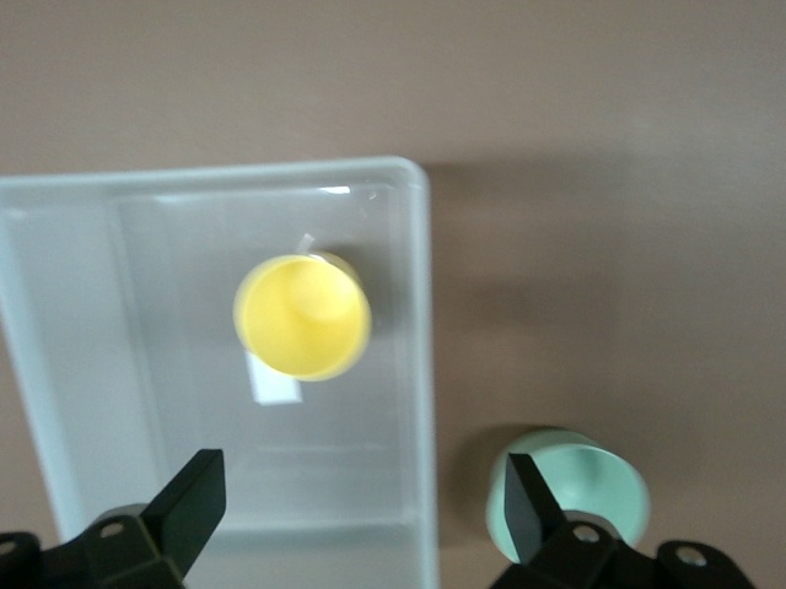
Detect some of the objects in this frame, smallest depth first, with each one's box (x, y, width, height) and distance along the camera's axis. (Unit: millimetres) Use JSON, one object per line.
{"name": "clear plastic bin", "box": [0, 158, 436, 431], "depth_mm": 361}
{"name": "yellow cup", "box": [233, 253, 138, 127], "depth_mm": 362}
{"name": "mint green cup", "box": [486, 429, 164, 133], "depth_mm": 407}

